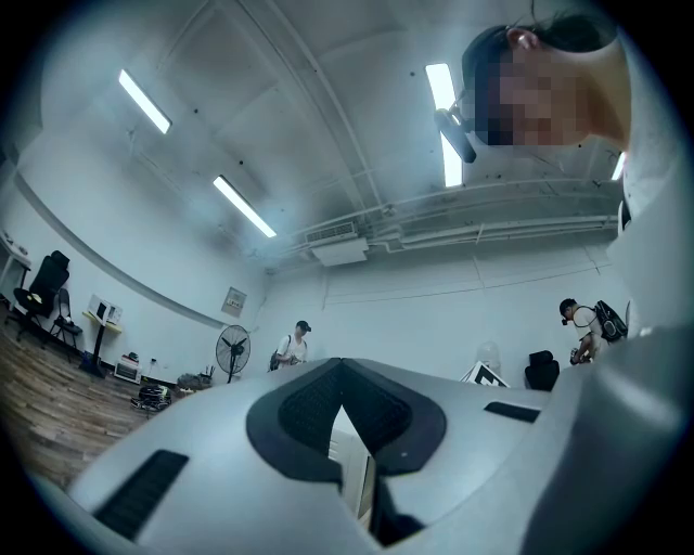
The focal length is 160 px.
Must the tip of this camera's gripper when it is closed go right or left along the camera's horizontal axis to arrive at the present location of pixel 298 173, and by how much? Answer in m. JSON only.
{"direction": "left", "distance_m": 0.722}

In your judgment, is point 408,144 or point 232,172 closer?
point 408,144

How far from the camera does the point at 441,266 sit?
2.453 m

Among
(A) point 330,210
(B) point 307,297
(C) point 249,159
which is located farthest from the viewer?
(B) point 307,297

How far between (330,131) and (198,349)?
416.2 centimetres

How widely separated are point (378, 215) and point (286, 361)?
2816mm

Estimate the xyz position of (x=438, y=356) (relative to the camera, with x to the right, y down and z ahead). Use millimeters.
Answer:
(1239, 1042, 1874)

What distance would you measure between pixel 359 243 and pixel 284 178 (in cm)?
160.2

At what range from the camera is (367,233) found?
2663 millimetres

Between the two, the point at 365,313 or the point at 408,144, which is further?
the point at 365,313

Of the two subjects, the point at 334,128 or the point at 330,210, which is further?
the point at 330,210

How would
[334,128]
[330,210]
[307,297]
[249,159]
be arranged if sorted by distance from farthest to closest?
[307,297] > [330,210] > [249,159] > [334,128]

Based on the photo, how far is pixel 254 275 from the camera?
3732 millimetres

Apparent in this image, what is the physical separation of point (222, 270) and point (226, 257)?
299 millimetres

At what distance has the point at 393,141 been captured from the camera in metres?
1.753

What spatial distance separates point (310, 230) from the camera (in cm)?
297.7

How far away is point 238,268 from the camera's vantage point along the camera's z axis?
10.924 ft

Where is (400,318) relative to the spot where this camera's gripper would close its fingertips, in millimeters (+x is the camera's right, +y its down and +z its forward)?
(829, 558, 2244)

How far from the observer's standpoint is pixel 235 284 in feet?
10.689

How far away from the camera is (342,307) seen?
2877 mm

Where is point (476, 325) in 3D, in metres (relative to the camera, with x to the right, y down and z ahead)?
(1.786, 0.655, 1.825)

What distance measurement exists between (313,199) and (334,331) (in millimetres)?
2281

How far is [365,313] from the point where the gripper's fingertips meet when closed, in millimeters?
2597

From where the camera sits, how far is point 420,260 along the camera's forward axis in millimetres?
2669

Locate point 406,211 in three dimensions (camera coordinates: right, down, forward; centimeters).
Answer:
(110.0, -119.1, 273.3)

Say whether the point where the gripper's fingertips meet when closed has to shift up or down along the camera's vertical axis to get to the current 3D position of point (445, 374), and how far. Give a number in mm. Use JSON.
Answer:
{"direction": "down", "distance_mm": 1189}

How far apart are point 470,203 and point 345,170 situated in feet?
7.212
